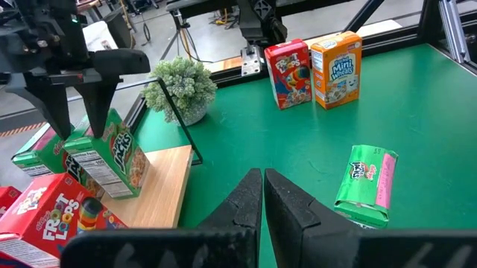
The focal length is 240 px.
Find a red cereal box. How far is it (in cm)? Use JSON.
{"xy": [287, 56], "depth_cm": 43.4}
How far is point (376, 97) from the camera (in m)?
0.46
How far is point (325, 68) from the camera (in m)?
0.41
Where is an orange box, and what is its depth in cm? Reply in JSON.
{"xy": [337, 49], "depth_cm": 39.7}
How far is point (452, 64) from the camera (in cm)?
47.4
